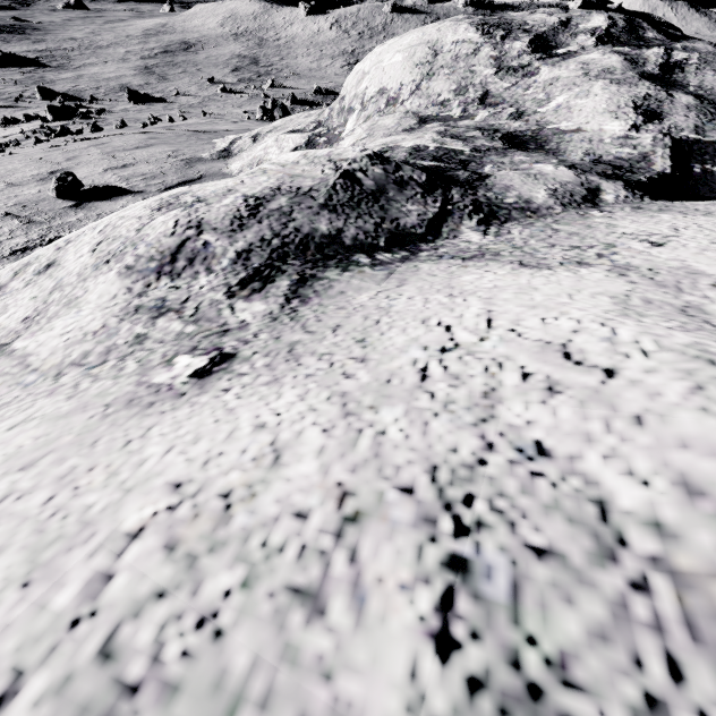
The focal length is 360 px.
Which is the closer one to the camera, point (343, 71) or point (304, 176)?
point (304, 176)

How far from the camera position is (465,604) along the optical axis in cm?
47

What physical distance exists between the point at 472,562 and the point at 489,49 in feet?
16.7

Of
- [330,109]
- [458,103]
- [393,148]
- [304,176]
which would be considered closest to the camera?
[304,176]

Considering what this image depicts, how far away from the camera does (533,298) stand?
116cm

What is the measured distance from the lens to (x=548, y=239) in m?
1.67

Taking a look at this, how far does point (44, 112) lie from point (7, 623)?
1991 inches

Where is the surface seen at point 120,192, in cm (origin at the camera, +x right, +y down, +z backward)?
(-305, -213, -465)

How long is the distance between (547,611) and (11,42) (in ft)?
401

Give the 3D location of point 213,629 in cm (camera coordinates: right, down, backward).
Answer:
(-19, 36, -48)

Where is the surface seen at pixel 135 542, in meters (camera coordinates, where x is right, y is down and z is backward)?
(-0.37, 0.30, -0.59)

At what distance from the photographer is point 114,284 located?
1.58m

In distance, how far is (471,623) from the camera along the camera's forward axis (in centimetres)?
46

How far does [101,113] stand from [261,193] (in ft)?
143

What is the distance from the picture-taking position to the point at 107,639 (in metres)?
0.48

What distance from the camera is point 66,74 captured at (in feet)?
177

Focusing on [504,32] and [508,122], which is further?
[504,32]

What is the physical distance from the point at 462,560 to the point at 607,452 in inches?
12.8

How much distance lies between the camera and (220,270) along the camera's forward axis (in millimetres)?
1610

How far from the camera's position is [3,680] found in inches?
17.7

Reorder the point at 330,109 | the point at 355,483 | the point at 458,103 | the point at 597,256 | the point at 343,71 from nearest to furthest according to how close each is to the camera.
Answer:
the point at 355,483, the point at 597,256, the point at 458,103, the point at 330,109, the point at 343,71

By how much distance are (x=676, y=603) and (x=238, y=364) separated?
1.02m

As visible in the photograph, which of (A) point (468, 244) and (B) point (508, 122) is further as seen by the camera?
(B) point (508, 122)
